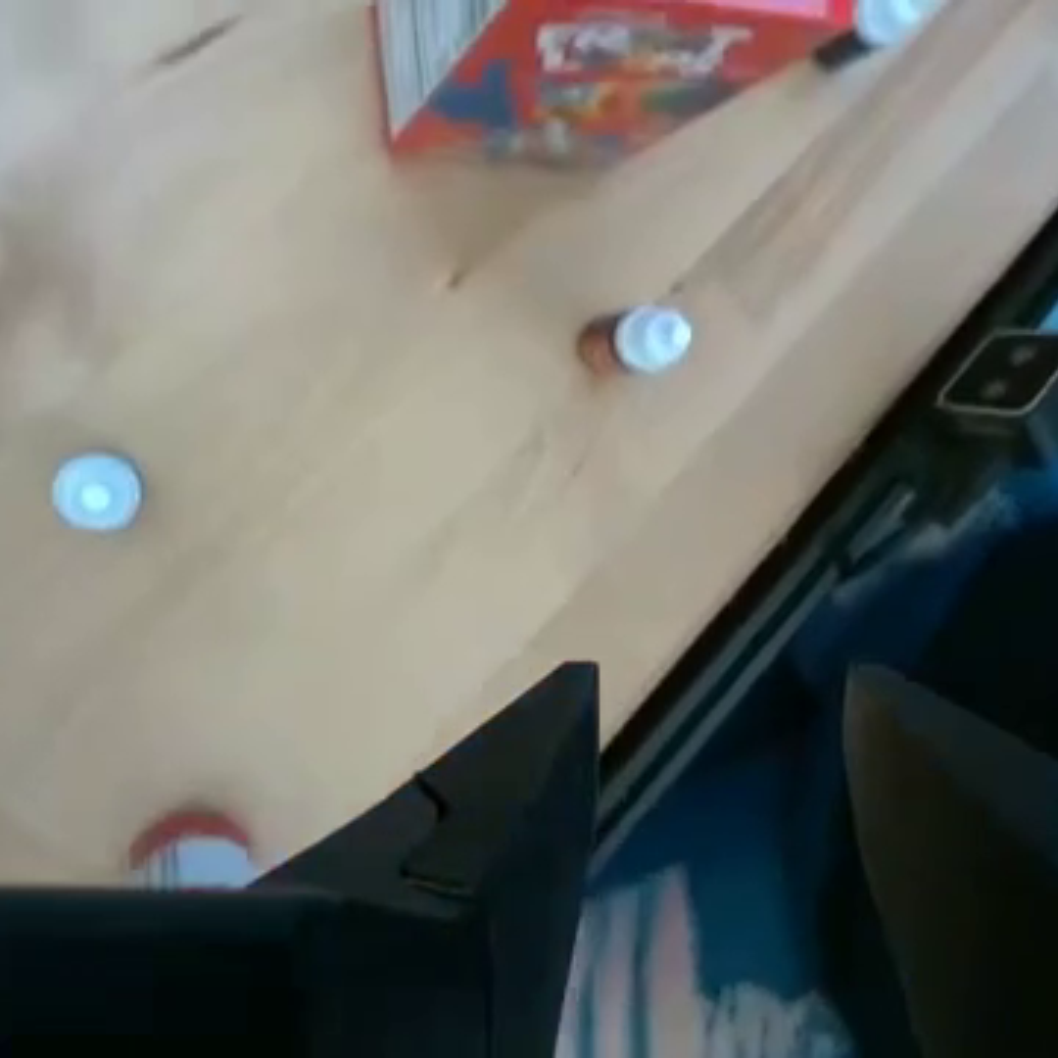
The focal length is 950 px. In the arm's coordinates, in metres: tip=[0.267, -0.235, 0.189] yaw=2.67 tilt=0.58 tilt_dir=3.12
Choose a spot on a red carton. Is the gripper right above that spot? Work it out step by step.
Red carton: at (521, 77)
Going straight down, the gripper lands at: (327, 544)
Gap right in the image ≈ 0.029 m
Gap up in the image ≈ 0.111 m
Image right, in the arm's axes = (cos(yaw), sin(yaw)) = (cos(2.67), sin(2.67)) = (-0.891, 0.454)
Image up, in the arm's axes = (-sin(yaw), cos(yaw)) = (-0.454, -0.891)
Move = gap right × image right + gap up × image up = 0.029 × (-0.891, 0.454) + 0.111 × (-0.454, -0.891) = (-0.076, -0.086) m
Goal = tip + move = (0.267, -0.235) + (-0.076, -0.086) = (0.191, -0.321) m
Distance to move = √((-0.076)² + (-0.086)²) = 0.115 m
Lined up (within 0.02 m)? 0.115 ≥ 0.02, so no
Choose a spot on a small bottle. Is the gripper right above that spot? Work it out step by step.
Small bottle: at (633, 342)
Going straight down, the gripper lands at: (327, 544)
Gap right in the image ≈ 0.081 m
Gap up in the image ≈ 0.058 m
Image right, in the arm's axes = (cos(yaw), sin(yaw)) = (cos(2.67), sin(2.67)) = (-0.891, 0.454)
Image up, in the arm's axes = (-sin(yaw), cos(yaw)) = (-0.454, -0.891)
Move = gap right × image right + gap up × image up = 0.081 × (-0.891, 0.454) + 0.058 × (-0.454, -0.891) = (-0.099, -0.015) m
Goal = tip + move = (0.267, -0.235) + (-0.099, -0.015) = (0.168, -0.250) m
Distance to move = √((-0.099)² + (-0.015)²) = 0.100 m
Lined up (within 0.02 m)? 0.100 ≥ 0.02, so no
